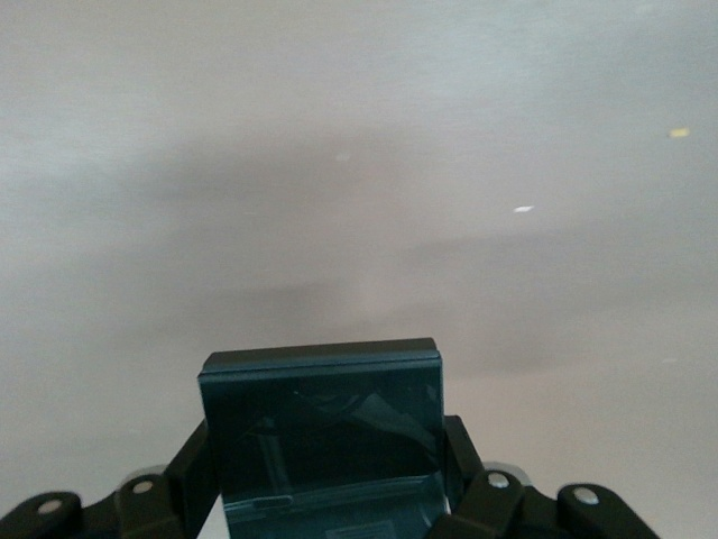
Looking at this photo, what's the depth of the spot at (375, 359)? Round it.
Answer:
13 centimeters
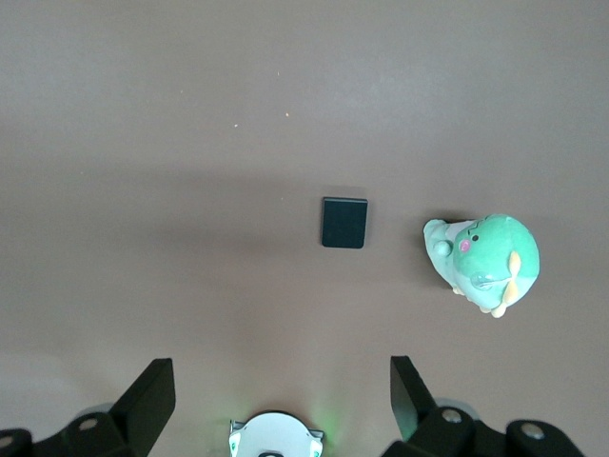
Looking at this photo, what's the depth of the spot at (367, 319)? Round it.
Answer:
67 centimeters
